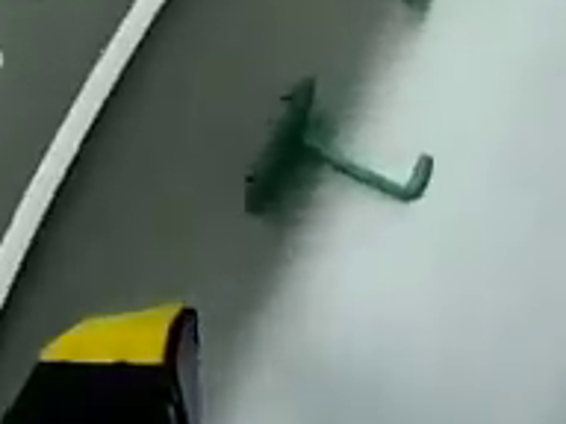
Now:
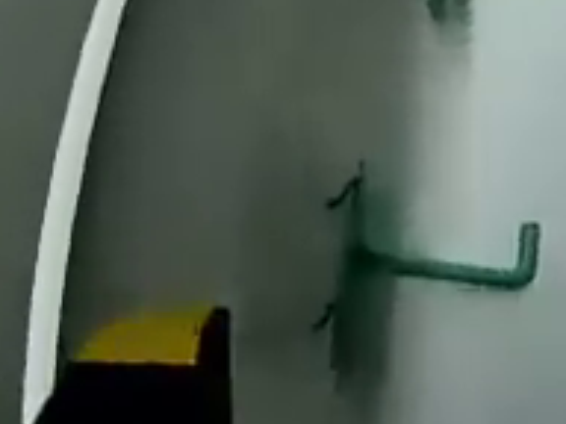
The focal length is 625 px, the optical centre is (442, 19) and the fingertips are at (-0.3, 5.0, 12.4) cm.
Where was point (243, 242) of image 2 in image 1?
[217, 115]
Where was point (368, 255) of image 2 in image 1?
[302, 143]
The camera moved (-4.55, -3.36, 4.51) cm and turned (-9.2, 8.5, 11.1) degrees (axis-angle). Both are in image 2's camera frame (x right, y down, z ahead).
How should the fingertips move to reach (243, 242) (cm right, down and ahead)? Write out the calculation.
Match in image 1: (217, 115)
Lens distortion: significant, but it mostly cancels in the depth
With the camera's turn undone = (217, 115) rotated by (9.2, -8.5, -11.1) degrees = (126, 70)
Disparity in y = 70 − 242 = -172 px
Pixels from centre = 70 − 19 = 51 px
Depth = (focal length × move down − pixels from centre × move ahead) / disparity = (625 × (-3.36) − 51 × 4.51) / (-172) = (-2100 − 230.01) / (-172) = -2330.01 / (-172) = 13.5 cm
Right of the camera ≈ -4.7 cm
Down from the camera ≈ 5.2 cm
Offset = (right, down, depth) − fingertips = (-4.7, 5.2, 13.5) − (-0.3, 5.0, 12.4) = (-4.4, 0.2, 1.1) cm
Is that point where the fingertips would close? maybe
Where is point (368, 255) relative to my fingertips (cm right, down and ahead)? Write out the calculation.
Match in image 1: (302, 143)
Lens distortion: significant, but it mostly cancels in the depth
With the camera's turn undone = (302, 143) rotated by (9.2, -8.5, -11.1) degrees = (223, 79)
Disparity in y = 79 − 255 = -176 px
Pixels from centre = 79 − 19 = 60 px
Depth = (focal length × move down − pixels from centre × move ahead) / disparity = (625 × (-3.36) − 60 × 4.51) / (-176) = (-2100 − 270.6) / (-176) = -2370.6 / (-176) = 13.5 cm
Right of the camera ≈ -1.7 cm
Down from the camera ≈ 5.4 cm
Offset = (right, down, depth) − fingertips = (-1.7, 5.4, 13.5) − (-0.3, 5.0, 12.4) = (-1.4, 0.4, 1.1) cm
Is that point where the fingertips would close? maybe
